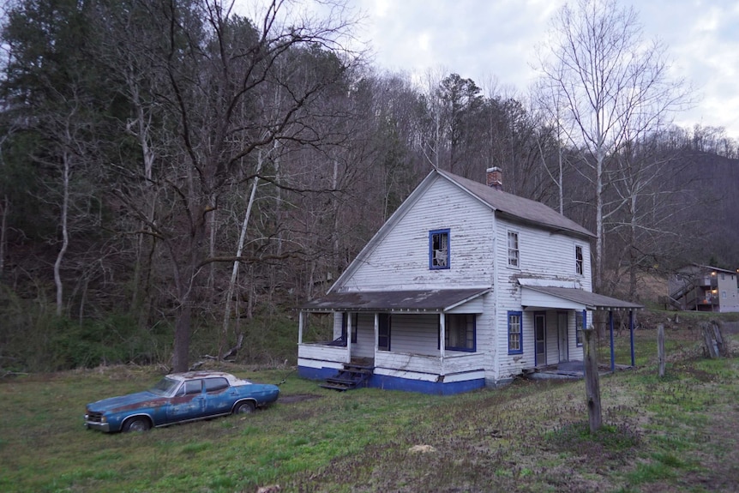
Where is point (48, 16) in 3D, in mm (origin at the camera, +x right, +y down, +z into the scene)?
(-15070, -10785, 22953)

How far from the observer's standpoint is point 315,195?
93.1 ft

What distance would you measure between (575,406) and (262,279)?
22.3 m

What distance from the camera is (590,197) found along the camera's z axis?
40.8m

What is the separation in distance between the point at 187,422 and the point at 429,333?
32.4ft

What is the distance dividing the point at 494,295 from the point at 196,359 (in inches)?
543

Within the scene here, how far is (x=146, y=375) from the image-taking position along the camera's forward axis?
1895cm

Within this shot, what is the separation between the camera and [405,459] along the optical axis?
22.4ft

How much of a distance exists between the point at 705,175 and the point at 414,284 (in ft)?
184

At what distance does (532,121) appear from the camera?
131 ft

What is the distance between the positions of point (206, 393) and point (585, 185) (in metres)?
37.6

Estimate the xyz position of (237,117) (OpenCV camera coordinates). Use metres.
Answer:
(-4.88, -4.77, 18.14)

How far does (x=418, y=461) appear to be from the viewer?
21.9 feet

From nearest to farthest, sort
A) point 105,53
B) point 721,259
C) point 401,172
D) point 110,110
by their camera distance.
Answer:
point 105,53 → point 110,110 → point 401,172 → point 721,259

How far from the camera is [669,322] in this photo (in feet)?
128

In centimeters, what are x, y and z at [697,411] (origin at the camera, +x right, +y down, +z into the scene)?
(591, 297, 882)

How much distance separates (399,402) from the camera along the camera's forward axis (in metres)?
14.1

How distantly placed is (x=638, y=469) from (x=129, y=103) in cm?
2695

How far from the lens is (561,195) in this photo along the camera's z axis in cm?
3359

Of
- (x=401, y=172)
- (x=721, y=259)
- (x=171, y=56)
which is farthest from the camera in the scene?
(x=721, y=259)

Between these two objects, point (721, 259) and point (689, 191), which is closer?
point (689, 191)

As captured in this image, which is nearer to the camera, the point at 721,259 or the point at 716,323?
the point at 716,323

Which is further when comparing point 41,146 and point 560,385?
point 41,146
